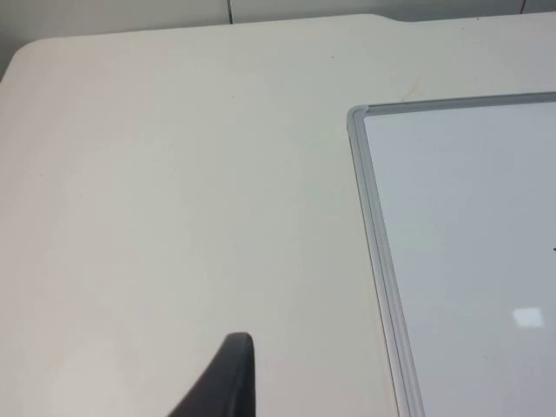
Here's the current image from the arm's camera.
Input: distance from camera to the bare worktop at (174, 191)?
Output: Maybe 53.8 cm.
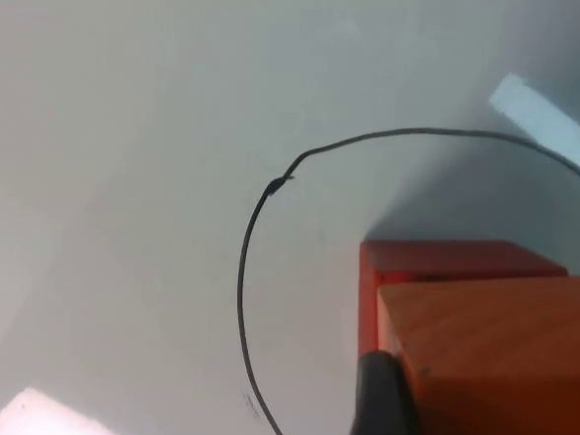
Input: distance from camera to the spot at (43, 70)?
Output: Maybe 21.5 cm.
